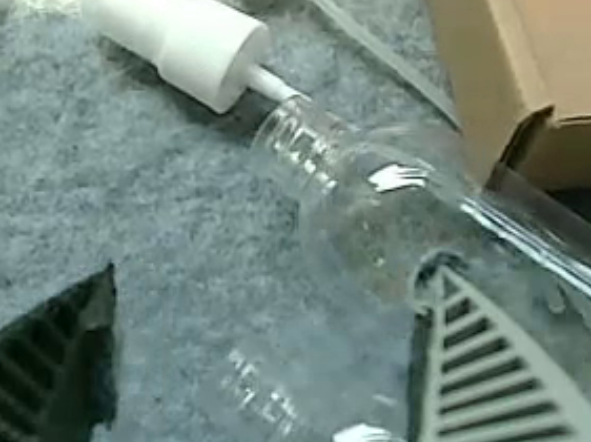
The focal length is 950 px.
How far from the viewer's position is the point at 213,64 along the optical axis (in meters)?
0.207

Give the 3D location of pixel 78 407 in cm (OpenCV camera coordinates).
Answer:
(-2.7, 2.4, 11.9)

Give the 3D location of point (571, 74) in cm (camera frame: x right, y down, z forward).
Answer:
(6.2, -3.4, 22.7)

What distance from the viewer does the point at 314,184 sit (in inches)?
8.46

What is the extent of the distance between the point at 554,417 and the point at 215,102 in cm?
12.5

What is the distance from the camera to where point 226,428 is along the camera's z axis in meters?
0.202

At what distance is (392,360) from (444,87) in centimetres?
6.6

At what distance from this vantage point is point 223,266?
0.213 m

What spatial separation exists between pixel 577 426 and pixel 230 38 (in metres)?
0.128

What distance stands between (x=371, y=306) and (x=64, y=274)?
0.068 metres

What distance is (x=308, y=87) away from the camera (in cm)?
22.8

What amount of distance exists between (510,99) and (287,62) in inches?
2.44

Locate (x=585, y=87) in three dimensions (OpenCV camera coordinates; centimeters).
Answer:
(6.5, -3.1, 22.7)

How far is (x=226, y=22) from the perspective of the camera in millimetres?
210

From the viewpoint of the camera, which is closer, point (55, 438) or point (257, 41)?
point (55, 438)

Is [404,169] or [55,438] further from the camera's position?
[404,169]

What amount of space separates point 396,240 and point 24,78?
9.7cm

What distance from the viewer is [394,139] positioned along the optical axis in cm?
21.6

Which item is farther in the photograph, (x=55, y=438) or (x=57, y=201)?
(x=57, y=201)

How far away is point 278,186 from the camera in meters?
0.217

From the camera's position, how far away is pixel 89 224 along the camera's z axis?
21.5 centimetres
